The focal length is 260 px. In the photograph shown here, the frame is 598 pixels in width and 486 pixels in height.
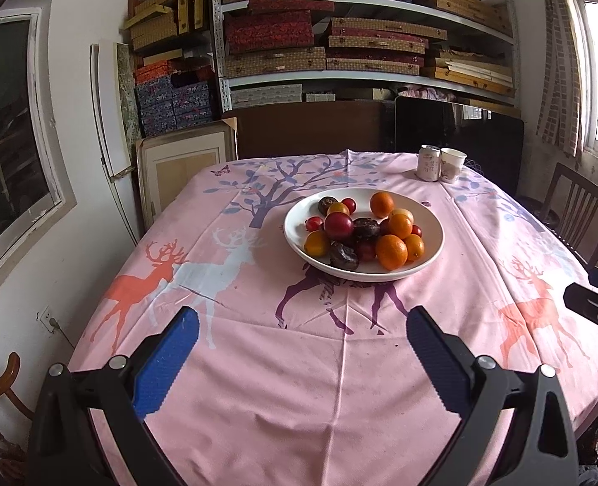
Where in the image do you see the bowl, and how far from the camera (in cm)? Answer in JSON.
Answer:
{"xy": [431, 251], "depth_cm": 33.0}

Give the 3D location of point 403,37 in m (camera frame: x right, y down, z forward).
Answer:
(0.568, -1.123, 0.968)

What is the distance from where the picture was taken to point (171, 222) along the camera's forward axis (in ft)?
1.587

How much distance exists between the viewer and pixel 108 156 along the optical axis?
1.086m

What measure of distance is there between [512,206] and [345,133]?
3.292 feet

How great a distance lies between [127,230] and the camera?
1308 millimetres

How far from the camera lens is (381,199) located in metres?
0.428

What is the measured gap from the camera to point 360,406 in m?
0.194

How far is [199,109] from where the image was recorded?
1.284m

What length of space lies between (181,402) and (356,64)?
1483mm

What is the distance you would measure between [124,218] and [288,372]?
150.6 centimetres

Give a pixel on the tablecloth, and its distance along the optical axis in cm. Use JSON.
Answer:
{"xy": [305, 380], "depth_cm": 22.4}

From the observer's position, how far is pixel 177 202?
0.574 metres

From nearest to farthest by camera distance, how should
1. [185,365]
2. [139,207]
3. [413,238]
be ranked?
[185,365] < [413,238] < [139,207]

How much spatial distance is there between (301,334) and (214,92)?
1462mm

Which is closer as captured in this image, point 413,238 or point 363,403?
point 363,403

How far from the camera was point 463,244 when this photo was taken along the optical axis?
379mm

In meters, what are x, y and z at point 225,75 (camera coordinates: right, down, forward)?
(-0.404, -0.903, 1.123)
